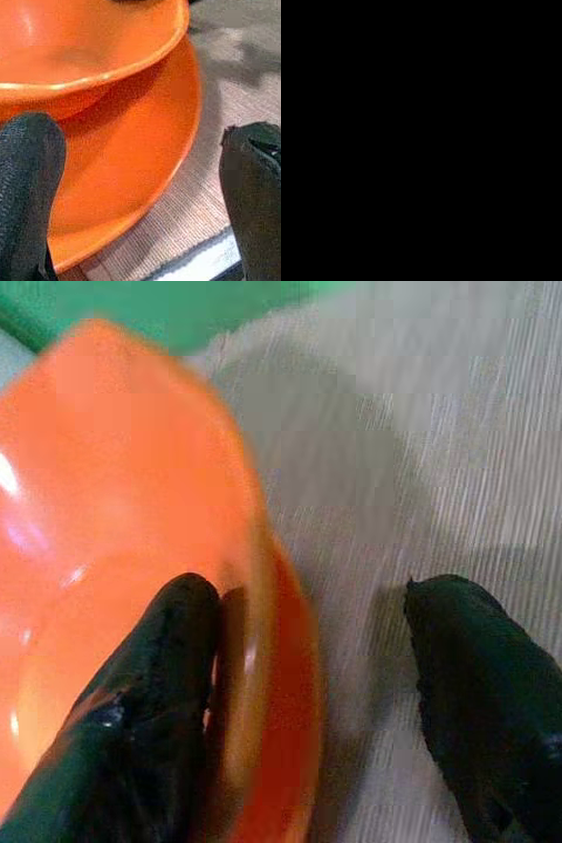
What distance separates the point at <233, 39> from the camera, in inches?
around 12.9 inches
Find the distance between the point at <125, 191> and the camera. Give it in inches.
around 9.1 inches
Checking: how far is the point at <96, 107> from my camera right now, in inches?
around 10.9 inches
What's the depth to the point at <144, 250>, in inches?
around 8.4 inches
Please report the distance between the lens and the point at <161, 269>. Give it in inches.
around 8.1 inches
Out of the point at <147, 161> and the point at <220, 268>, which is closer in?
the point at <220, 268>
